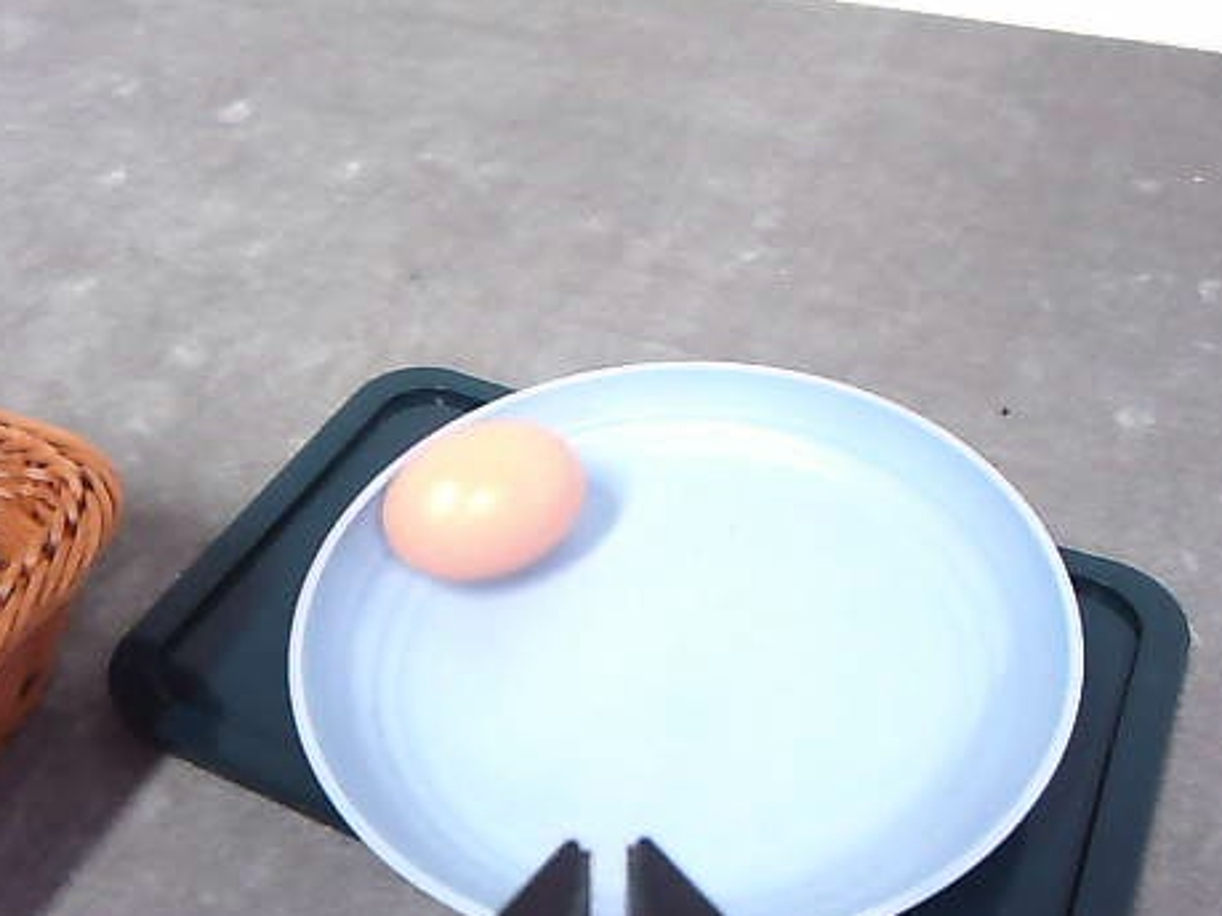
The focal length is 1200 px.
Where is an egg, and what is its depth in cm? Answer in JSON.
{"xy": [483, 499], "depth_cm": 31.7}
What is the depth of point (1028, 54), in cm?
56.4
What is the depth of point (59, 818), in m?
0.308
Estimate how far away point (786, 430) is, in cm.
36.5
